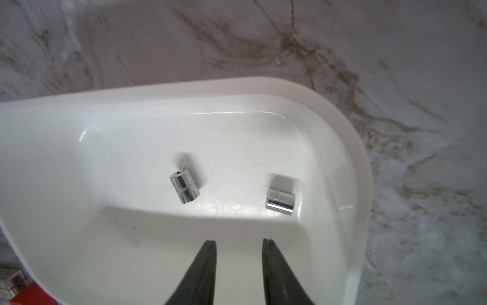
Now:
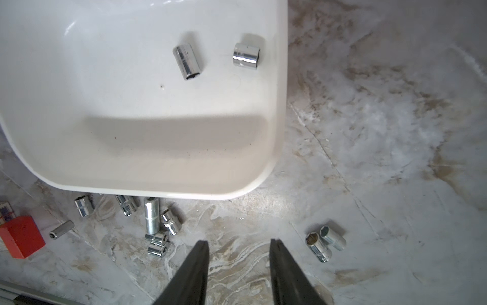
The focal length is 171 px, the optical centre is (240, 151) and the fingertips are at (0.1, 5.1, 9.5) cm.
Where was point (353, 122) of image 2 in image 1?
[405, 237]
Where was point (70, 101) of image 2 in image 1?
[87, 196]
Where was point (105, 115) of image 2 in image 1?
[124, 206]
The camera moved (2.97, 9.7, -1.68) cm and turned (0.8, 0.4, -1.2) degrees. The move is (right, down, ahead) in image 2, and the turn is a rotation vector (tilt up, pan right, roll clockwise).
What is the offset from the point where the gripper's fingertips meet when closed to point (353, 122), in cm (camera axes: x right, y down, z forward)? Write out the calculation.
Match in image 1: (405, 237)
Lens distortion: small
Corrected for the turn = (405, 237) rotated by (-0.8, -0.4, 1.2) degrees = (402, 243)
Shift in y = 243 - 122 = 121 px
Pixels from centre = 243 - 151 = 92 px
Depth = (focal length * move down - pixels from centre * move ahead) / shift = (171 * 9.7 - 92 * (-1.68)) / 121 = (1658.7 - (-154.56)) / 121 = 1813.26 / 121 = 15.0 cm
Right of the camera: about 10.0 cm
Down from the camera: about -2.4 cm
Offset = (right, down, depth) - fingertips = (10.0, -2.4, 15.0) - (0.1, 5.1, 9.5) = (9.9, -7.5, 5.5) cm
Between the fingers? no
